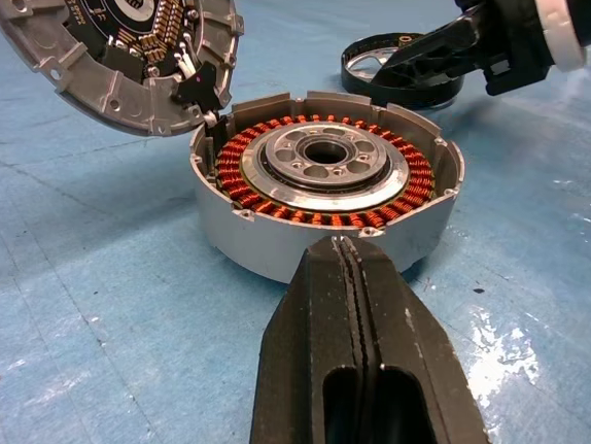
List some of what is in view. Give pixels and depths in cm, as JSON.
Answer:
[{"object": "spoked rotor", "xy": [402, 68], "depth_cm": 22.8}]

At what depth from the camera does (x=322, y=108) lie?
0.584ft

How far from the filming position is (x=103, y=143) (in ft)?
0.66

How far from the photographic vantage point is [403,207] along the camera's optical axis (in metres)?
0.13

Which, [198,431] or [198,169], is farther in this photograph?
[198,169]

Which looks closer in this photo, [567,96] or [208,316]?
[208,316]

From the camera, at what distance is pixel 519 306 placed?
13.3 cm

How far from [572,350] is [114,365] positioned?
133 millimetres

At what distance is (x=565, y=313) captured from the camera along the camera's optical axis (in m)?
0.13

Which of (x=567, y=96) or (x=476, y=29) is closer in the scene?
(x=476, y=29)

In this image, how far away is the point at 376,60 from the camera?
294 millimetres

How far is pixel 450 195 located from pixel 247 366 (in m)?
0.08

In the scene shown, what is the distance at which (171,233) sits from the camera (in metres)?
0.15

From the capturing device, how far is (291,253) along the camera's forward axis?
0.12 meters

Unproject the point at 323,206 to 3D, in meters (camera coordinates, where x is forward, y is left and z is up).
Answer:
(0.129, -0.009, 0.005)

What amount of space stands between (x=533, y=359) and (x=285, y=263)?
7.8 cm

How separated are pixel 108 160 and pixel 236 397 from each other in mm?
134

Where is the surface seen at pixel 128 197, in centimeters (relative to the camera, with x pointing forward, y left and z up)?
(16.9, 6.9, 1.0)
